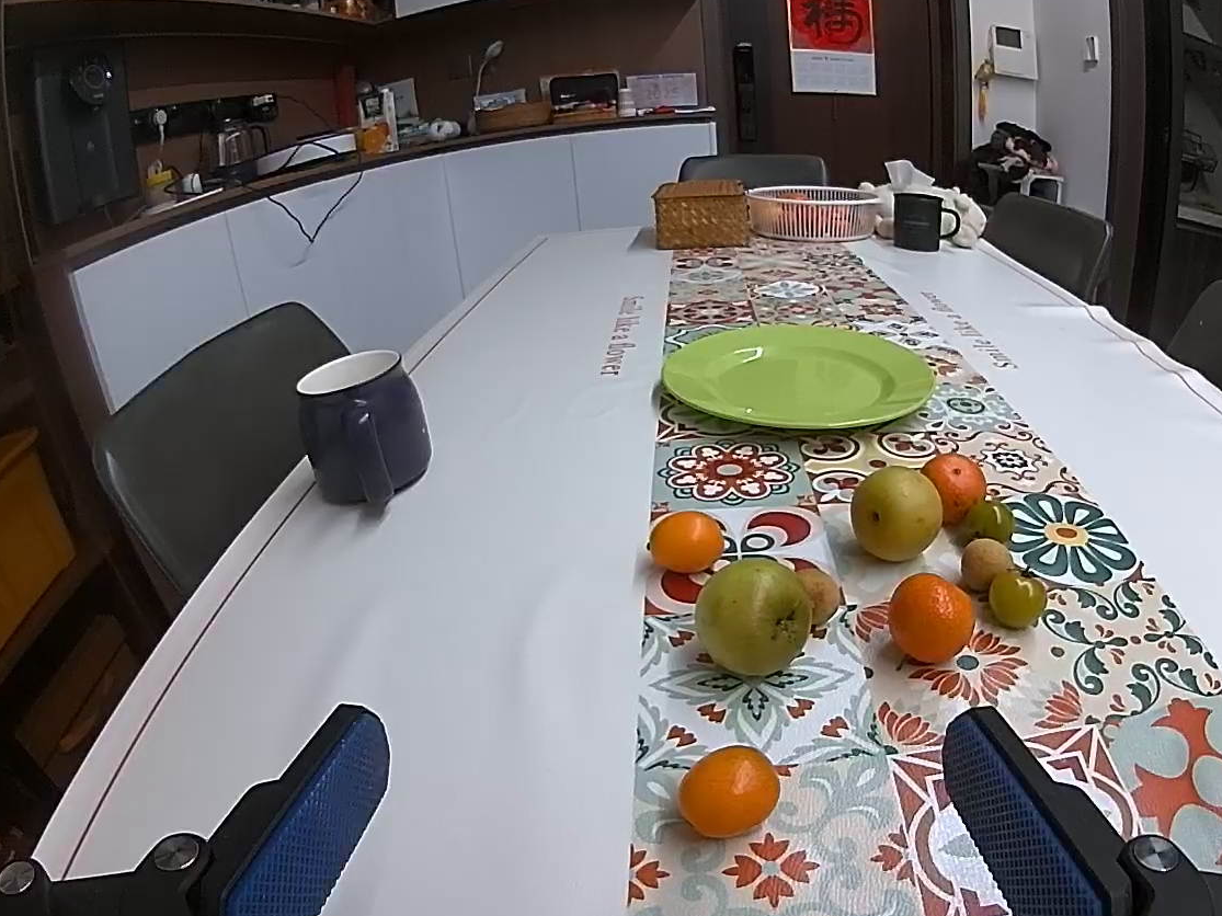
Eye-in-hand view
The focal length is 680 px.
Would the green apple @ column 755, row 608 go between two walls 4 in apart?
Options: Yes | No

Yes

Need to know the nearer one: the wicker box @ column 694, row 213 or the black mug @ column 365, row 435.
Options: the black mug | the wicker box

the black mug

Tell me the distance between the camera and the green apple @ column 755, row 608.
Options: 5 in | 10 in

10 in

